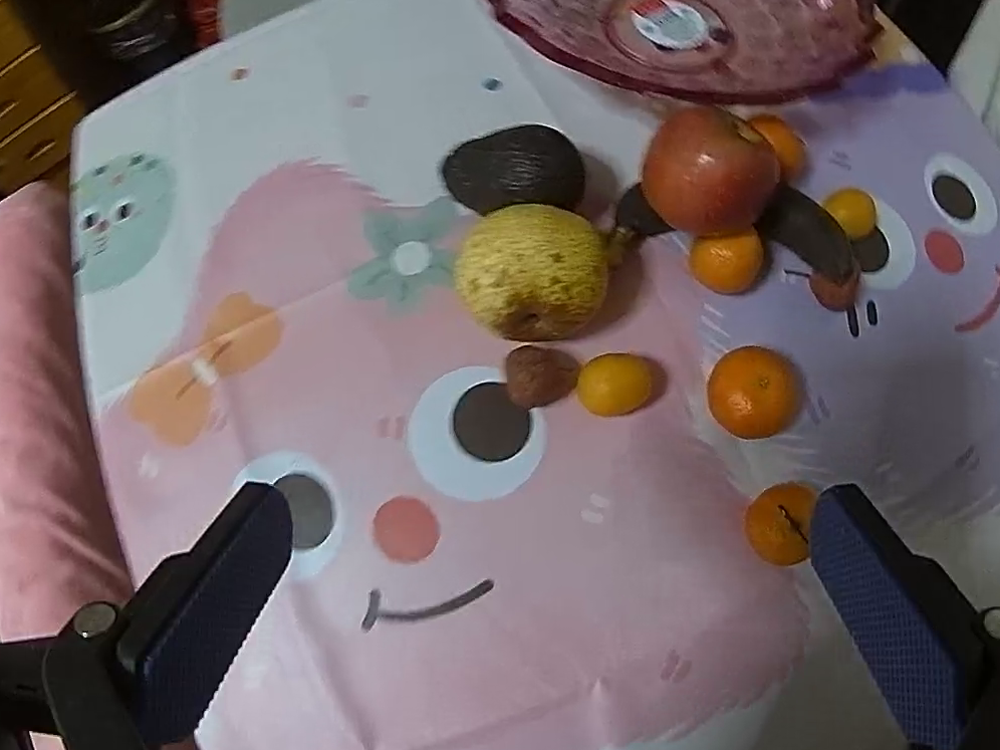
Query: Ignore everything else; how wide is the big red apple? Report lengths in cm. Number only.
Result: 6.2
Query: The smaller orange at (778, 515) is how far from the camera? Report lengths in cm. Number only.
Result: 26.1
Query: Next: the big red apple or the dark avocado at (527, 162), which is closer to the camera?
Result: big red apple
